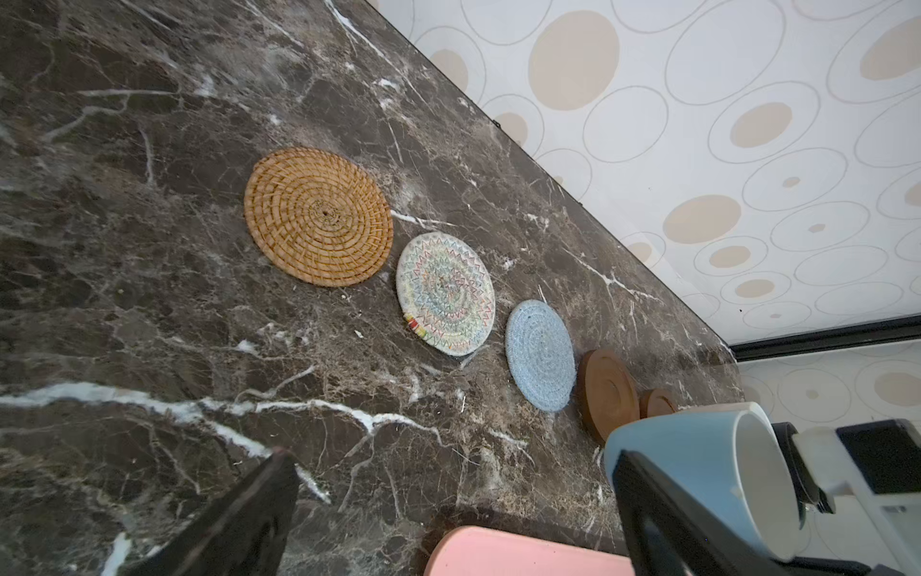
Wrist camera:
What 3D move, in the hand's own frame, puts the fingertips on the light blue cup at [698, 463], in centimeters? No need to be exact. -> Measured from the fingertips in the tool frame, the light blue cup at [698, 463] lies 17 centimeters right, 11 centimeters down and 8 centimeters forward.
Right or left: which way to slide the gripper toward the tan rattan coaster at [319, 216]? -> My answer: left.
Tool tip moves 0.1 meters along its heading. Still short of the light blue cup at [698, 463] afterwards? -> No
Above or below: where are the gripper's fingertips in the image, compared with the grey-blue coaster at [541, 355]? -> In the image, the gripper's fingertips are below the grey-blue coaster at [541, 355].
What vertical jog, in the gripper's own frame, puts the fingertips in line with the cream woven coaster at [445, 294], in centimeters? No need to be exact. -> It's 4 centimeters down in the gripper's frame.
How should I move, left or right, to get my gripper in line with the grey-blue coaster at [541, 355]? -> Right, no doubt.
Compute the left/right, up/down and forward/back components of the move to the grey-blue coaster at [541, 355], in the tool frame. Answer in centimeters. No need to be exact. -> You'd move 9 centimeters right, 12 centimeters down and 21 centimeters forward.
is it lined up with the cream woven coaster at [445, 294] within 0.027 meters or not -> No
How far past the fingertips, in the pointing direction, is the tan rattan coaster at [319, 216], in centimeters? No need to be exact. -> 18 centimeters.
